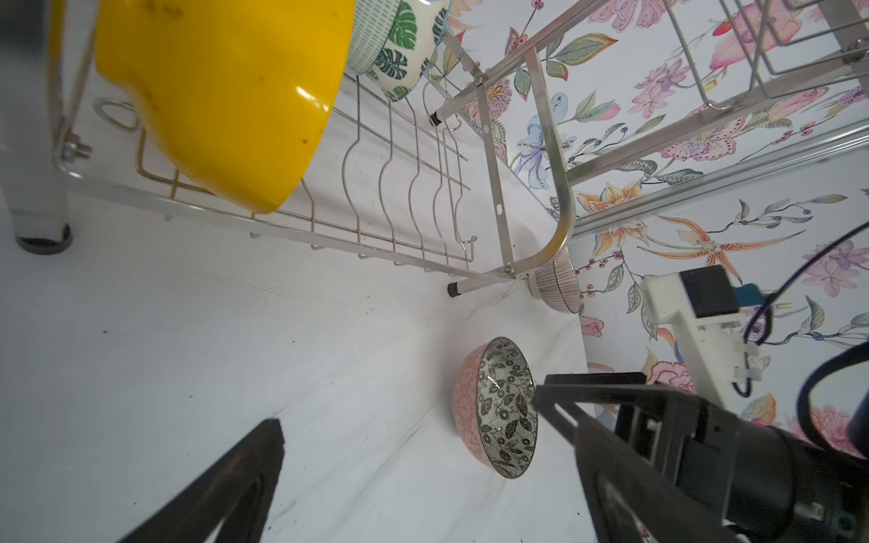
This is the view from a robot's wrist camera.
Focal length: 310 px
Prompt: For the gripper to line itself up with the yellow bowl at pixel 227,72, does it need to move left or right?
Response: Left.

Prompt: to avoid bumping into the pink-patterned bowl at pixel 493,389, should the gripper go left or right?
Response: Left.

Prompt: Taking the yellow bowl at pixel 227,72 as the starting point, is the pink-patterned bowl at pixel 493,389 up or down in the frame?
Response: Down.

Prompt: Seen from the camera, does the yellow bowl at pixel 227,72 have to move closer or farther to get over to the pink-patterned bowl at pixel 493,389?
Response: Farther.

